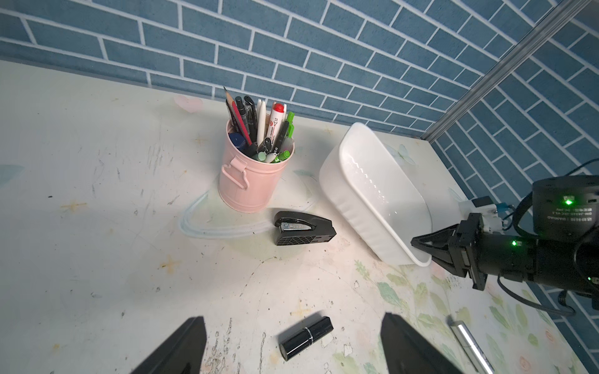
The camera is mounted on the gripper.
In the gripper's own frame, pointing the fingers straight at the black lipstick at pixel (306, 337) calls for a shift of 1.8 cm to the right and 18.2 cm down.
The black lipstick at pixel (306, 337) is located 21.1 cm from the end effector's fingertips.
